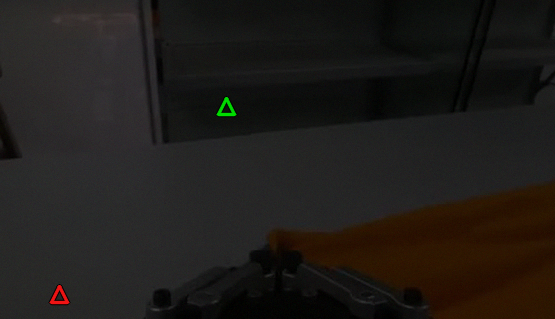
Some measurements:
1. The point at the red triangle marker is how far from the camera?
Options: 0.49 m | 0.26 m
0.26 m
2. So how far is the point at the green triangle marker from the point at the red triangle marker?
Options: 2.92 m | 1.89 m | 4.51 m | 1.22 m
1.22 m
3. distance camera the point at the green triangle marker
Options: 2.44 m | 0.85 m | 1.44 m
1.44 m
